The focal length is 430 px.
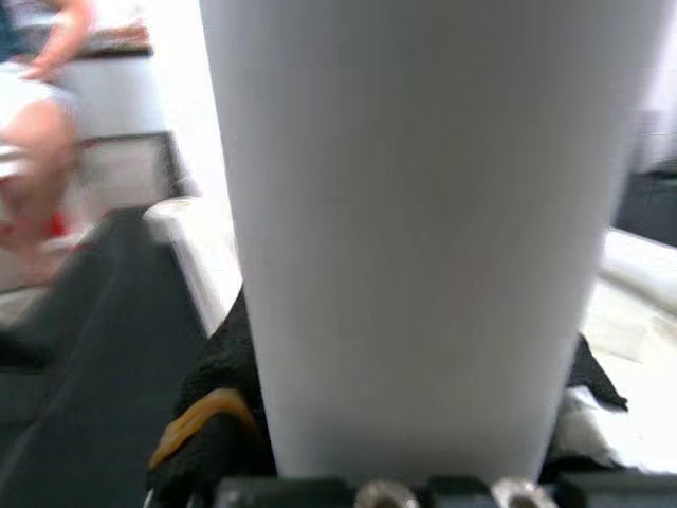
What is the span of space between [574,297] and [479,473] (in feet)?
0.10

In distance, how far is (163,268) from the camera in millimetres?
451

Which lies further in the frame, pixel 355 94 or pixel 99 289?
pixel 99 289

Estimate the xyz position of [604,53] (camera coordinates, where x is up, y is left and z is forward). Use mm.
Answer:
(20, -27, 44)

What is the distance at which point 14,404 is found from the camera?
0.29 meters

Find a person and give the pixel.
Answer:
[43,84]

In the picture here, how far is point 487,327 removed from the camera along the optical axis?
0.06m

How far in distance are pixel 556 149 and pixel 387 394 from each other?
0.04 m

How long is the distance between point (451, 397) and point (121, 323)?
37.0 cm

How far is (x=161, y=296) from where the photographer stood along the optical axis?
1.321 feet

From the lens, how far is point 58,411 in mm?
283

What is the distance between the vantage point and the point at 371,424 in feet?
0.21

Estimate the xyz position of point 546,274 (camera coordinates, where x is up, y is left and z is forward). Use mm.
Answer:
(-3, -26, 55)

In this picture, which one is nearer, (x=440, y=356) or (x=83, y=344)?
(x=440, y=356)

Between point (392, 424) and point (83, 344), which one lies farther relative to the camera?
point (83, 344)

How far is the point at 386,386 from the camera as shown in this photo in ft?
0.20

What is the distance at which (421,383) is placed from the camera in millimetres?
60

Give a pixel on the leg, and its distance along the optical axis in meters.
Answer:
[423, 212], 0.049 meters

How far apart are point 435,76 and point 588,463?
2.46 inches
